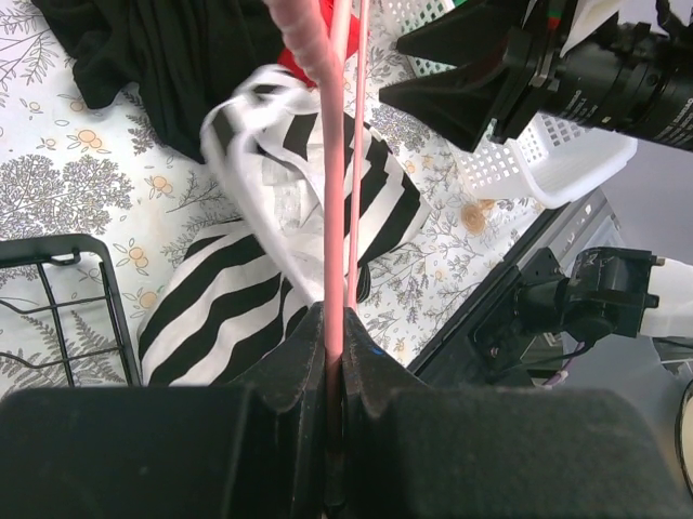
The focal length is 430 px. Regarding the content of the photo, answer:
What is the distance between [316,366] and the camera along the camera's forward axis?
9.4 cm

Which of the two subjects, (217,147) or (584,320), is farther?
(584,320)

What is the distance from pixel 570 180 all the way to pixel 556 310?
5.91 inches

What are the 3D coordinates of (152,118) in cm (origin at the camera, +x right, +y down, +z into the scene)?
(-14.3, -11.1, 32.3)

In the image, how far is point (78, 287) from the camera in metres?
0.297

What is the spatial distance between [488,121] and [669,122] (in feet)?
0.325

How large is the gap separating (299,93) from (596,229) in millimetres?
563

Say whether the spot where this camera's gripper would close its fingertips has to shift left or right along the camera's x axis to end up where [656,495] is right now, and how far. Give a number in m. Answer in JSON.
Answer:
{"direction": "right", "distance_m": 0.023}

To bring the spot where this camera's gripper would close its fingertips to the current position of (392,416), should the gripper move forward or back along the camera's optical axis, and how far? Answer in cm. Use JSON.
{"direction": "back", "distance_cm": 11.0}

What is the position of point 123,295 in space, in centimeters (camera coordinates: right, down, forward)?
(-15.8, 2.4, 31.1)

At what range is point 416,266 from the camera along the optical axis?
0.456 metres

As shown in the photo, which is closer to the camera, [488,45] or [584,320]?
[488,45]

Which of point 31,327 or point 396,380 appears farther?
point 31,327

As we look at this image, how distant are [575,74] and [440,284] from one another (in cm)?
26.7

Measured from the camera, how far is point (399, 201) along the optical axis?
37.1 cm

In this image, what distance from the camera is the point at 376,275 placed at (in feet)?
1.404

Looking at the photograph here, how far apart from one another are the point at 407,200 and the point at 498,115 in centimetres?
13.0

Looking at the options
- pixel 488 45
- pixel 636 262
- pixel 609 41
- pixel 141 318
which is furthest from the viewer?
pixel 636 262

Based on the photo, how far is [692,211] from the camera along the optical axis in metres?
0.603

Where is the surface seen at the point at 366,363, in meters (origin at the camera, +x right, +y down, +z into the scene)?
(0.006, 0.022, 0.091)

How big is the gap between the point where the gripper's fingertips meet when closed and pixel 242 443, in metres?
0.110

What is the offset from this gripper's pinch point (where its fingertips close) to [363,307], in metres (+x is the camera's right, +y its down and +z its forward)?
(0.026, 0.025, 0.263)

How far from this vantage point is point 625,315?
1.311ft

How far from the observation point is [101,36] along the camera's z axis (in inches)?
11.86

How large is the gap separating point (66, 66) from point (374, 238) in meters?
0.270

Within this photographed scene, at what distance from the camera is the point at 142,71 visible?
1.009 feet

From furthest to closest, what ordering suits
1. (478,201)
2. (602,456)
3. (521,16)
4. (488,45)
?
(478,201) → (488,45) → (521,16) → (602,456)
